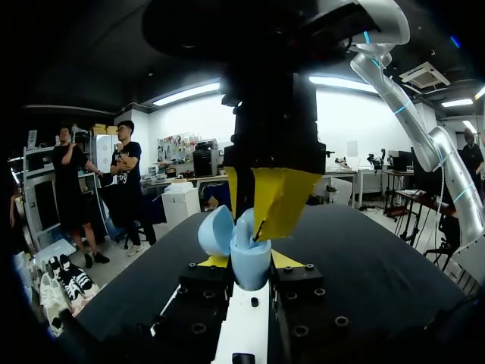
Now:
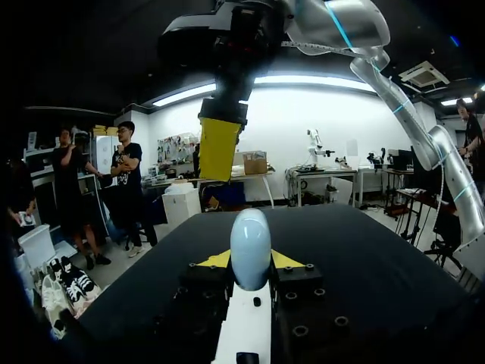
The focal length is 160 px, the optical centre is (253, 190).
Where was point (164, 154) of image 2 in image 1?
[164, 153]
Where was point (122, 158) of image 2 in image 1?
[121, 157]
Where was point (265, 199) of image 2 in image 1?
hidden
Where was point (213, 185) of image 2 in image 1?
[213, 185]
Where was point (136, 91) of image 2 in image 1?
[136, 90]
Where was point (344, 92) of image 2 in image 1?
[344, 92]
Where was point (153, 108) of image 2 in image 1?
[153, 107]
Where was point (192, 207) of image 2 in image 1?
[191, 206]
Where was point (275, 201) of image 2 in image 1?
hidden
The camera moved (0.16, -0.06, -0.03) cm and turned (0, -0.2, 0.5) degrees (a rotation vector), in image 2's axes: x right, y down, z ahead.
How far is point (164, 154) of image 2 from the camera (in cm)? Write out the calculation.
Same point in image 1: (164, 153)
Lens distortion: too large to triangulate
Estimated depth: about 315.5 cm
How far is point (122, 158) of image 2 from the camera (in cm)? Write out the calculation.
Same point in image 1: (121, 157)
Lens distortion: too large to triangulate
Estimated depth: about 119.8 cm
